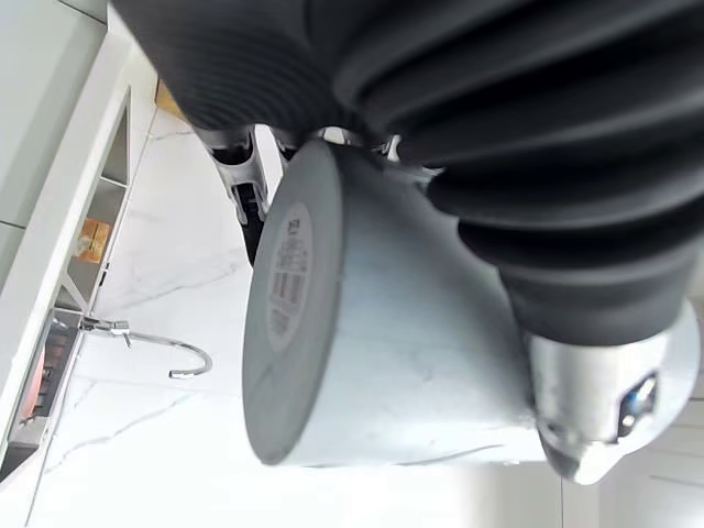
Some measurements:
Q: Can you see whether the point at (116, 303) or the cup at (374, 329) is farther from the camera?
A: point at (116, 303)
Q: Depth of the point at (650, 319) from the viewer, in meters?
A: 0.061
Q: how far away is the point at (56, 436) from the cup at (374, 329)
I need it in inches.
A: 41.4
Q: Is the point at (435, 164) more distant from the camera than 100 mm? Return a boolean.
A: False
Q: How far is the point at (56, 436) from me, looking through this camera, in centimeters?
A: 75.5
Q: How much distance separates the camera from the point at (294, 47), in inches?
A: 2.5
